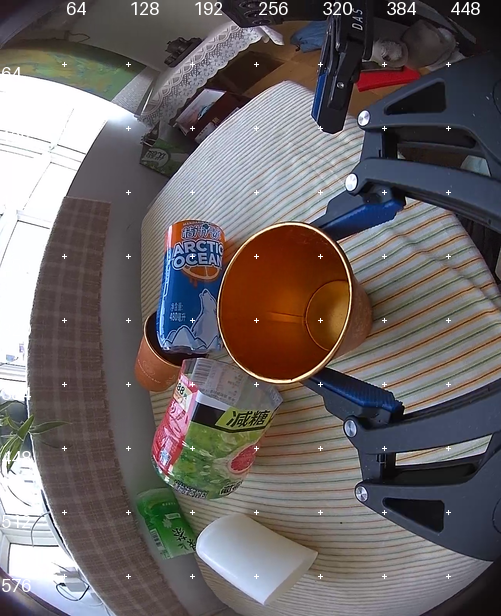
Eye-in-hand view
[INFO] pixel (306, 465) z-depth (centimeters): 15.2
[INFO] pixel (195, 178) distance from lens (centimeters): 33.5
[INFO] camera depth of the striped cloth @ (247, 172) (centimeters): 25.3
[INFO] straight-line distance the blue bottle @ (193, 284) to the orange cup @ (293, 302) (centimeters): 9.2
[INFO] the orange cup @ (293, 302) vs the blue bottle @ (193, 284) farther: blue bottle
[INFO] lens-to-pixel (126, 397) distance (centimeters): 32.5
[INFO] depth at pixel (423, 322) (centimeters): 11.8
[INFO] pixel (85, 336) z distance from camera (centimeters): 31.9
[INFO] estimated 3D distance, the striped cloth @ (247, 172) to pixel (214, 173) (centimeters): 7.4
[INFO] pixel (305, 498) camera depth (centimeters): 14.3
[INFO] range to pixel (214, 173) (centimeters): 30.1
